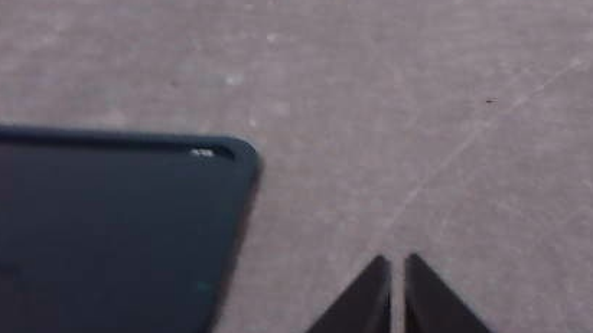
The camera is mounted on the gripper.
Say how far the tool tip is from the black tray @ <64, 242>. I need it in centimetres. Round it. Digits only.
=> 25
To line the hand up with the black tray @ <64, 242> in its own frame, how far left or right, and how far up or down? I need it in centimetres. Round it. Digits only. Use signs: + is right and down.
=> (-16, 10)
